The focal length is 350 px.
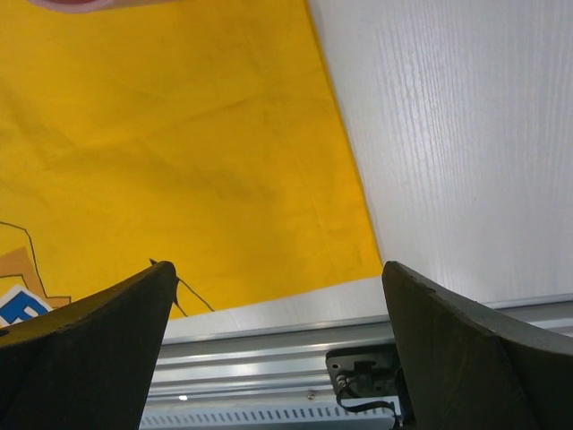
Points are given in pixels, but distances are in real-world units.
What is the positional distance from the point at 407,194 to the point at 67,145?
0.962ft

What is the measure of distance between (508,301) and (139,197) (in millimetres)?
356

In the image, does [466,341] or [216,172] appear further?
[216,172]

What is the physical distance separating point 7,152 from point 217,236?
7.90 inches

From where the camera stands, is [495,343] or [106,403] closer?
[495,343]

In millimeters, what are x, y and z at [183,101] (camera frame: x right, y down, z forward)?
(-81, -91, 272)

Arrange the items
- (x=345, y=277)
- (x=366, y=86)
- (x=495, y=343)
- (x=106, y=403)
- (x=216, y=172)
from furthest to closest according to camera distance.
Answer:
(x=345, y=277)
(x=216, y=172)
(x=366, y=86)
(x=106, y=403)
(x=495, y=343)

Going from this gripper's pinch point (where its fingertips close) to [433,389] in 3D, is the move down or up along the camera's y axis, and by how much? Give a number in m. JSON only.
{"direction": "down", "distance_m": 0.030}

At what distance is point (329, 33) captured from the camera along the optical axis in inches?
9.48

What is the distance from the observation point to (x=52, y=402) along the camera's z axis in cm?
7.1

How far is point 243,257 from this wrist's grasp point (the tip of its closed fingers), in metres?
0.191

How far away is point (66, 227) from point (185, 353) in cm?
19.3

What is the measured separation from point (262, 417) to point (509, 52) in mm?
460

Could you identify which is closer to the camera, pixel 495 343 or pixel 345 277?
pixel 495 343

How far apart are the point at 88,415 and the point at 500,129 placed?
29.1cm

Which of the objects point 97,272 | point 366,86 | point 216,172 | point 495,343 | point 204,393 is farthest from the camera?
point 204,393

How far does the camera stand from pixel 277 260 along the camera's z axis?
33.2 centimetres

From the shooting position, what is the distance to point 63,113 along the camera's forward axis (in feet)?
0.945

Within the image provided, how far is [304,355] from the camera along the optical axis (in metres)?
0.390

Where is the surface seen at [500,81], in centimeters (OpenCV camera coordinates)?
(14.9, -9.5, 24.2)

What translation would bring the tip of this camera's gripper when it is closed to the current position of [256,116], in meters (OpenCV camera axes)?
(-0.019, -0.099, 0.122)

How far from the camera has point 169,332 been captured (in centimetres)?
40.2

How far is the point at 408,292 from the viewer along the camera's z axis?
12.0 centimetres

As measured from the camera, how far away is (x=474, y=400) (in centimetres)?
8.0

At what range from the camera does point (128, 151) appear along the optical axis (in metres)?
0.297

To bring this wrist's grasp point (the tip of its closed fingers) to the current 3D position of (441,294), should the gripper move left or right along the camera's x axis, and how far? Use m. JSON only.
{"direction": "right", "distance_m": 0.050}

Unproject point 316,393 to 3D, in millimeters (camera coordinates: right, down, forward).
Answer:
(36, 207, 412)
